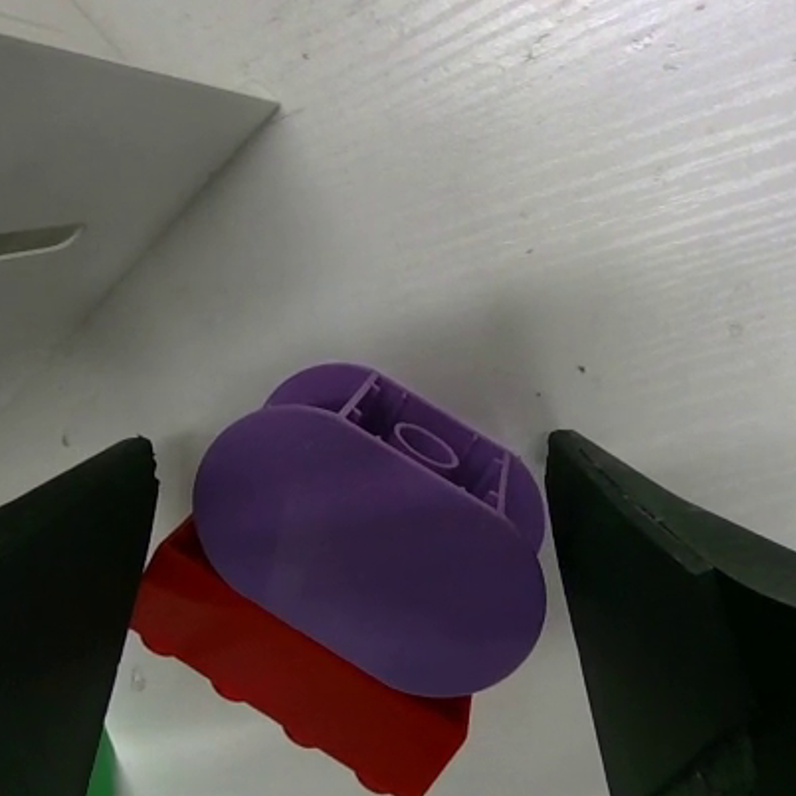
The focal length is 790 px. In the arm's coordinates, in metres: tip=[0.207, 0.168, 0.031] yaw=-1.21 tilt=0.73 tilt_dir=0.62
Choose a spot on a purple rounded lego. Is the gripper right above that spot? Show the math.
Purple rounded lego: pixel (375, 533)
Spot straight below the gripper: (350, 451)
Offset right in the image ≈ 0.012 m
Offset up in the image ≈ -0.003 m
Image right, in the arm's axes = (cos(yaw), sin(yaw)) = (cos(-1.21), sin(-1.21)) = (0.353, -0.936)
Image up, in the arm's axes = (-sin(yaw), cos(yaw)) = (0.936, 0.353)
Move = offset right * image right + offset up * image up = 0.012 * (0.353, -0.936) + (-0.003) * (0.936, 0.353) = (0.001, -0.012) m
Target = tip + move = (0.207, 0.168) + (0.001, -0.012) = (0.208, 0.156) m
Distance to move = sqrt(0.001^2 + (-0.012)^2) = 0.012 m
Lined up (within 0.02 m)? 0.012 < 0.02, so yes
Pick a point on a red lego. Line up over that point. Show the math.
Red lego: pixel (296, 672)
Spot straight below the gripper: (350, 451)
Offset right in the image ≈ -0.003 m
Offset up in the image ≈ -0.031 m
Image right, in the arm's axes = (cos(yaw), sin(yaw)) = (cos(-1.21), sin(-1.21)) = (0.353, -0.936)
Image up, in the arm's axes = (-sin(yaw), cos(yaw)) = (0.936, 0.353)
Move = offset right * image right + offset up * image up = -0.003 * (0.353, -0.936) + (-0.031) * (0.936, 0.353) = (-0.030, -0.008) m
Target = tip + move = (0.207, 0.168) + (-0.030, -0.008) = (0.177, 0.160) m
Distance to move = sqrt((-0.030)^2 + (-0.008)^2) = 0.031 m
Already lined up (within 0.02 m)? 0.031 >= 0.02, so no
